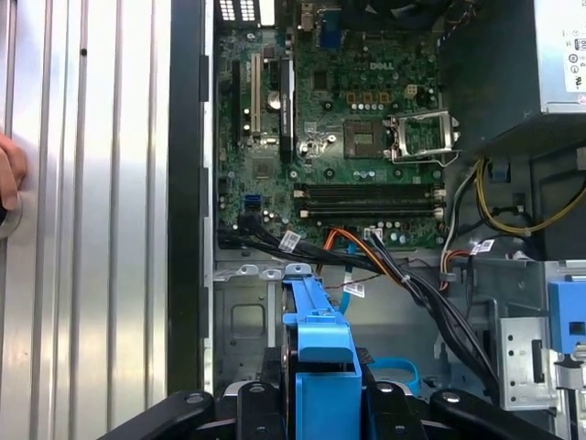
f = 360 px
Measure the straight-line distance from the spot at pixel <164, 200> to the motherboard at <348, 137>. 213 mm
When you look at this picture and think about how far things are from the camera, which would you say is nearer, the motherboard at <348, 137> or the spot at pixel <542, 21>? The spot at pixel <542, 21>
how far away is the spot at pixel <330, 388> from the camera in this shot 117 mm
